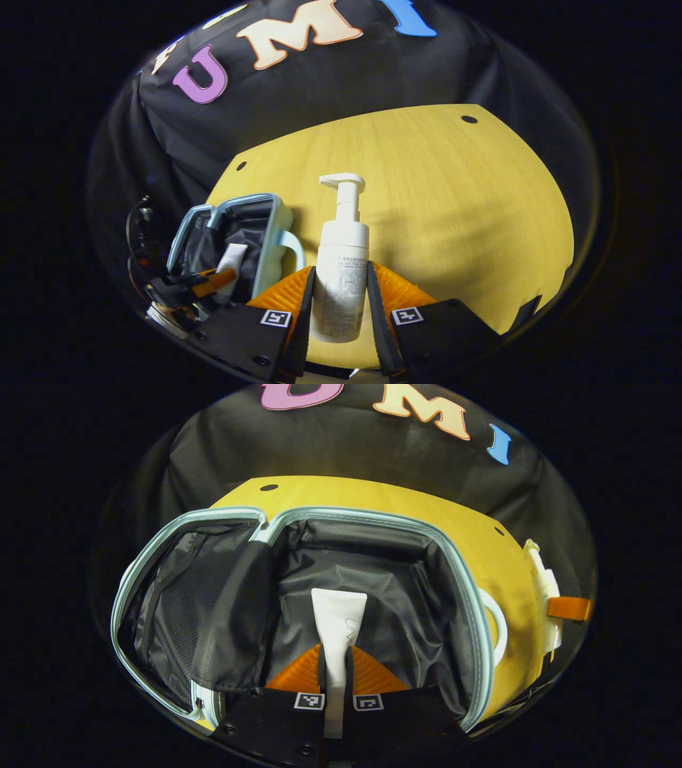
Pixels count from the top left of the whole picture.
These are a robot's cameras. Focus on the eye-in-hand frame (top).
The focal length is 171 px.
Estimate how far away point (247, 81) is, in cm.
47.3
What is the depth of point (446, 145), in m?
0.26
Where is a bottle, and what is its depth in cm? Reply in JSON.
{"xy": [342, 265], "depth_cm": 11.6}
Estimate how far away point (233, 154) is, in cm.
72.8
